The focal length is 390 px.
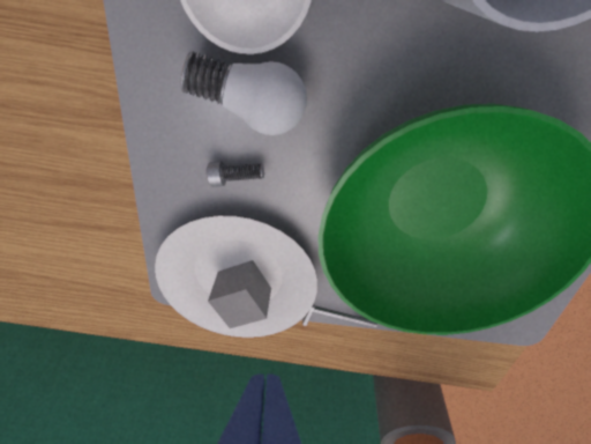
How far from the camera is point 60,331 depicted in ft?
2.41

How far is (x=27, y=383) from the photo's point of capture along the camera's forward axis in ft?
2.12

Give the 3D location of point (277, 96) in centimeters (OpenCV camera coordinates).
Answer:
(-1.0, -7.1, 22.0)

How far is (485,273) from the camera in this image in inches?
12.16

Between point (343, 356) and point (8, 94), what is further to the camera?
point (343, 356)

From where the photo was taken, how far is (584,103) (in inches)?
9.90

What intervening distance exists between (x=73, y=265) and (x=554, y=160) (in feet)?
1.32

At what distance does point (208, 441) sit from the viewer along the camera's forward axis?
613 mm

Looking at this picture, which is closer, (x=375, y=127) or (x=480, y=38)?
(x=480, y=38)

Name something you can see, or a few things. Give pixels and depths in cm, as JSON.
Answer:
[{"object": "bulb", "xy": [248, 90], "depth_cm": 22.3}, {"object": "bolt", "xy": [232, 172], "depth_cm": 28.1}, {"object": "bowl", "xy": [459, 220], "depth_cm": 30.3}, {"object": "plate", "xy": [226, 249], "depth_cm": 33.5}, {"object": "block", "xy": [240, 295], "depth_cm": 31.4}, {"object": "hex key", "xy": [336, 315], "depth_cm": 37.1}]

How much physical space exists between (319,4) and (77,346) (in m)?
0.73

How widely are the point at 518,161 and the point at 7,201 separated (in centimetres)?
40.3

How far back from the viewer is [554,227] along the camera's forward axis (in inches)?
10.72

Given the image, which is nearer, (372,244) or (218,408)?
(372,244)

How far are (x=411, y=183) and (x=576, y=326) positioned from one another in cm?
163.2

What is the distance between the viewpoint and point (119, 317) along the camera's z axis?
40.5cm

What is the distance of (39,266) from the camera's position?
1.213 ft

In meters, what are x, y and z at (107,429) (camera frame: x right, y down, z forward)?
(-0.294, 0.325, 0.606)
